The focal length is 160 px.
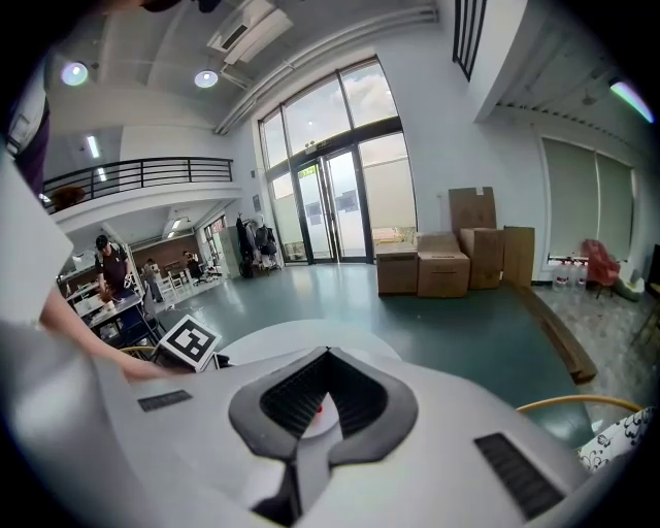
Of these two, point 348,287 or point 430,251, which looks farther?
point 348,287

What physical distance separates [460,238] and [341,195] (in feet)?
7.332

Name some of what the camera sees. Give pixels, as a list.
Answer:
- table (279, 339)

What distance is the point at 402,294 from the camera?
67.31 inches

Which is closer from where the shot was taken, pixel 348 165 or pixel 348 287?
pixel 348 287

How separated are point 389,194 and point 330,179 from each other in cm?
123.9

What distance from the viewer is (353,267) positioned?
3.001 m

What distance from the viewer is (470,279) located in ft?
4.699

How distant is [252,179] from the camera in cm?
346.1

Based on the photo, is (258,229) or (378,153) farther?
(258,229)

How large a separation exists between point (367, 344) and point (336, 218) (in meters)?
3.053

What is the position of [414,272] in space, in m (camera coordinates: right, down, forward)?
(0.901, 0.039, 1.571)

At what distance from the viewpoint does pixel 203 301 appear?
256.4 centimetres

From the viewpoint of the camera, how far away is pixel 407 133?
1.798 meters

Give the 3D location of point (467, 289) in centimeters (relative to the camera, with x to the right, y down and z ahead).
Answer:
(161.0, 23.6, 148.2)

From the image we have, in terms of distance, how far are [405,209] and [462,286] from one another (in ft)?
5.383

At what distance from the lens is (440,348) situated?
919 mm

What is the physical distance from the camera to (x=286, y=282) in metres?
2.895
